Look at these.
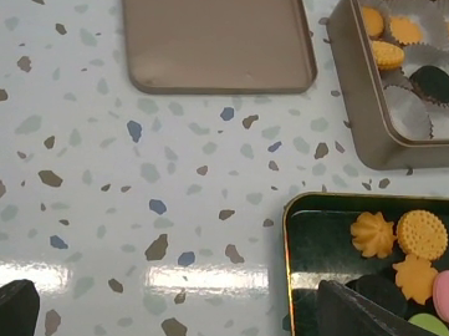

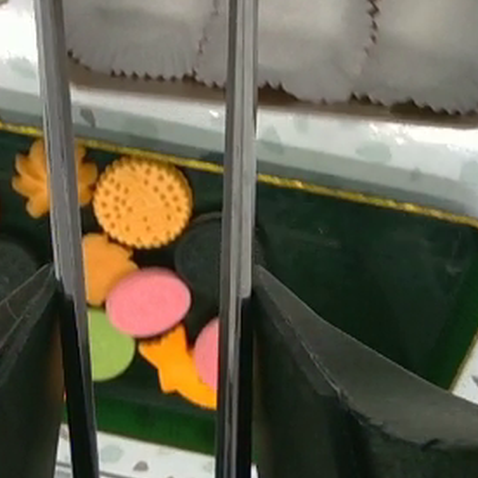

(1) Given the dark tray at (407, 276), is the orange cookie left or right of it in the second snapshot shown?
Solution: left
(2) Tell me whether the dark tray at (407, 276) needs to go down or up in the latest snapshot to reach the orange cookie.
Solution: up
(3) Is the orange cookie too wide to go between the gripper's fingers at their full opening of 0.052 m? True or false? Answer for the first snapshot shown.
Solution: false
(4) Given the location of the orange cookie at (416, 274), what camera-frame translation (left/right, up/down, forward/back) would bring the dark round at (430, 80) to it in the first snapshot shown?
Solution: left 0.050 m; down 0.188 m; back 0.078 m
